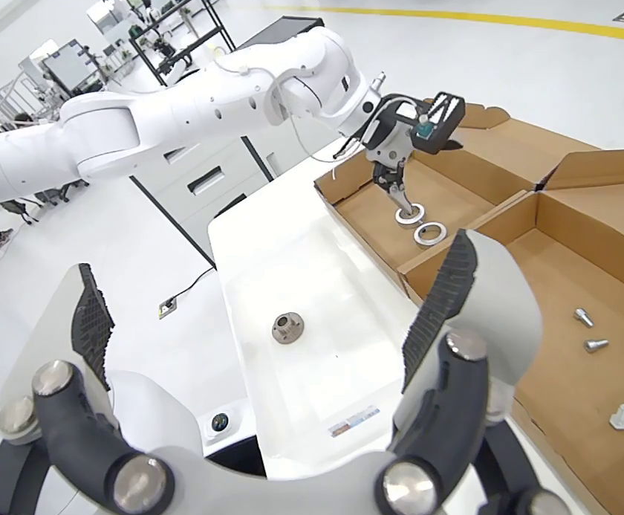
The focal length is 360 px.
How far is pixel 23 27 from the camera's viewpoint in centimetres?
416.5

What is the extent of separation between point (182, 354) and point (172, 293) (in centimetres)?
51.2

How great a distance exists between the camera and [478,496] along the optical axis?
0.360 m

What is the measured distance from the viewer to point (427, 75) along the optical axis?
2494mm

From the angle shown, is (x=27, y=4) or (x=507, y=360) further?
(x=27, y=4)

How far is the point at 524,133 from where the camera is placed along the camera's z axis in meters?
0.767

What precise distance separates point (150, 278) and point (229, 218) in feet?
5.622

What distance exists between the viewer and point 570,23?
2145 millimetres

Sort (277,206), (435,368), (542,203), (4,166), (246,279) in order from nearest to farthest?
(435,368)
(4,166)
(542,203)
(246,279)
(277,206)

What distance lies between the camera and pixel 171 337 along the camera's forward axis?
190.1 centimetres

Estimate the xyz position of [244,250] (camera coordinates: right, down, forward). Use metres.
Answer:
(-0.166, -0.013, 0.821)

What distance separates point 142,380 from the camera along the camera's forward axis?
534 mm

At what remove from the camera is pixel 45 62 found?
13.232ft

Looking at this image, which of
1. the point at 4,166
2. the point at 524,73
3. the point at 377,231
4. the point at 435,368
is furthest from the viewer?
the point at 524,73

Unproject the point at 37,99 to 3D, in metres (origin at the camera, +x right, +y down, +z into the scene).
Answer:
(-3.643, -2.070, 4.242)

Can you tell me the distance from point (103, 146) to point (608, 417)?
0.639 m

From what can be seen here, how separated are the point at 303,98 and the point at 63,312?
1.399 ft

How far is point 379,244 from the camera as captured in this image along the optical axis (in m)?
0.636

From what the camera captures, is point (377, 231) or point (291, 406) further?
point (377, 231)

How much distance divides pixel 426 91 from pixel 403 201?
2132mm

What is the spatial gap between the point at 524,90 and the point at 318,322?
204.7 centimetres

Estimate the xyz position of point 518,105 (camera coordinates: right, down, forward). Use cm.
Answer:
(107.8, -79.4, 188.7)

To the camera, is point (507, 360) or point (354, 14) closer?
point (507, 360)
